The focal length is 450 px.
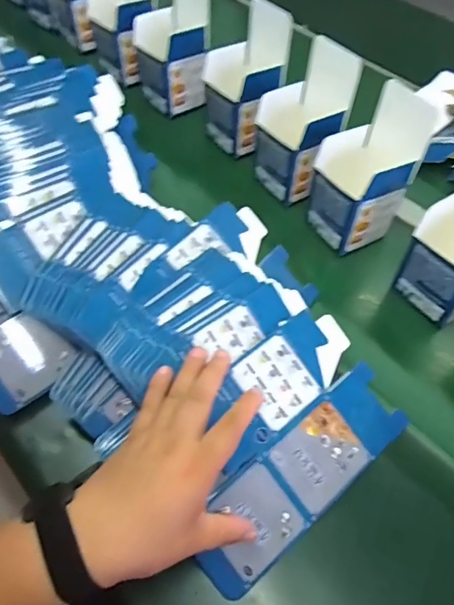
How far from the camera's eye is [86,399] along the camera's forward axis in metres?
0.425

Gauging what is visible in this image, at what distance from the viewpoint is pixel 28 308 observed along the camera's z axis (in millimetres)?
443

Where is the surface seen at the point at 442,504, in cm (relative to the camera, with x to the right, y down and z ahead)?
(20.8, 19.5, 41.9)

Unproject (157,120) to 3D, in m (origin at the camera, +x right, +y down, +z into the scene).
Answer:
(-0.118, -0.310, 0.778)

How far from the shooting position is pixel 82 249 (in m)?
0.476

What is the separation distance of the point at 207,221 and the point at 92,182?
0.444 ft

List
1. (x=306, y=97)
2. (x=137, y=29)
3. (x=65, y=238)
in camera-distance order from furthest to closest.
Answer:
(x=137, y=29)
(x=306, y=97)
(x=65, y=238)

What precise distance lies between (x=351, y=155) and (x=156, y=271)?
30.5 cm

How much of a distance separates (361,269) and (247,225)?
20.1 cm

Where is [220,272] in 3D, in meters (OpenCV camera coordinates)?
(-0.007, -0.031, 0.459)

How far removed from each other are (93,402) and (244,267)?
198 millimetres

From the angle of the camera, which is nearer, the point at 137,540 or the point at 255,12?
the point at 137,540

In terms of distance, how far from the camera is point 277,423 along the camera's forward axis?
41.4 cm

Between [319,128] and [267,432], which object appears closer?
[267,432]

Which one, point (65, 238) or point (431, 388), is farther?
point (431, 388)

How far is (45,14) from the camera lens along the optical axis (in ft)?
3.023

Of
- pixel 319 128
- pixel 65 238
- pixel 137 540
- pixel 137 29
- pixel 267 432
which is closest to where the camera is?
pixel 137 540

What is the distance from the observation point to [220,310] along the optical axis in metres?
0.435

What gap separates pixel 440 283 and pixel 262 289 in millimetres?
205

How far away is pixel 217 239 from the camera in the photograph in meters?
0.503

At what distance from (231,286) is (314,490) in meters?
0.208

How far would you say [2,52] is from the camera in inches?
27.34

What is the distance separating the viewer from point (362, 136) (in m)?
0.564
